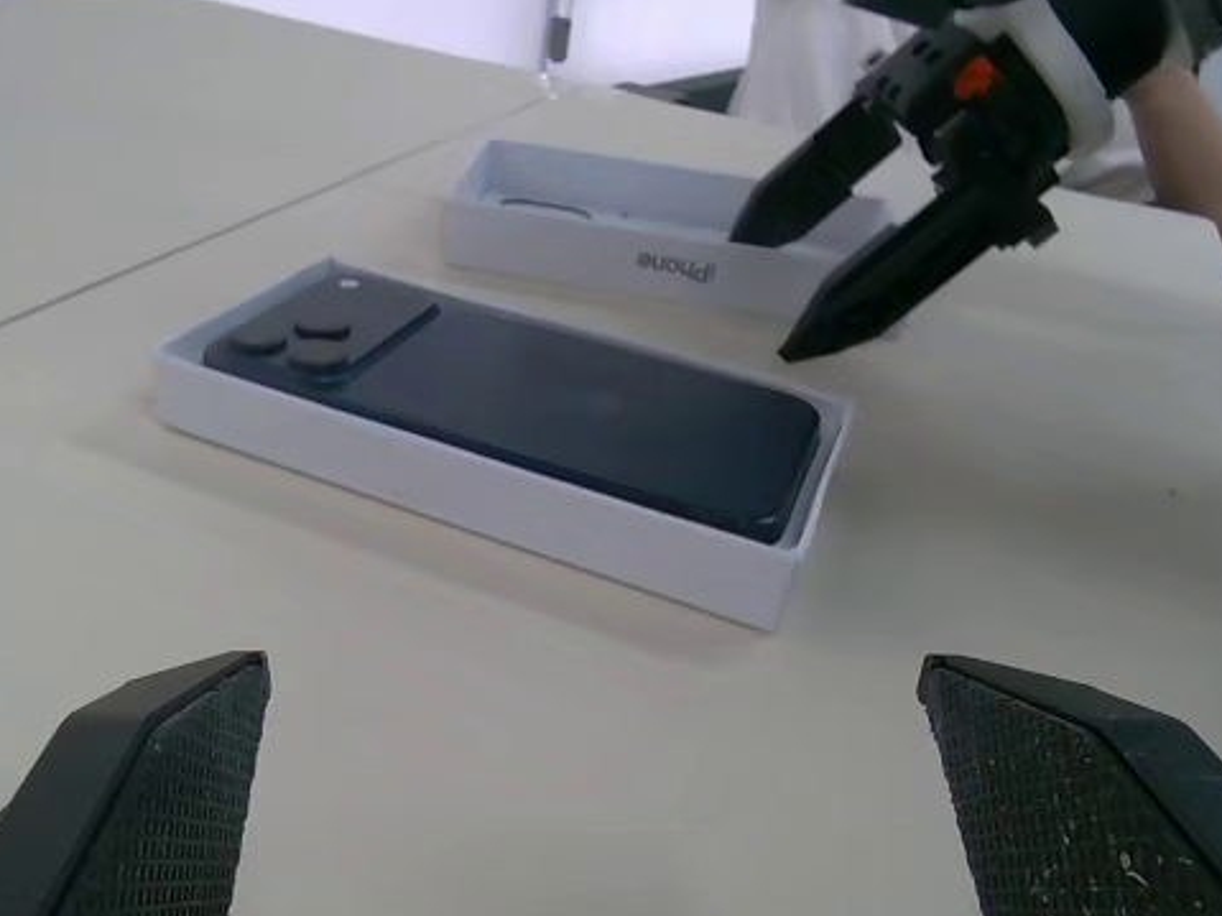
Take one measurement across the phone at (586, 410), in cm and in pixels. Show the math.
Real span ≈ 15.9 cm
Endpoints: (260, 311), (804, 477)
Span in the image = √((804 − 260)² + (477 − 311)²) = 569 px
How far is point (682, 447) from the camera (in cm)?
25.5
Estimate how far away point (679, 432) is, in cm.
26.1
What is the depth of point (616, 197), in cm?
46.2
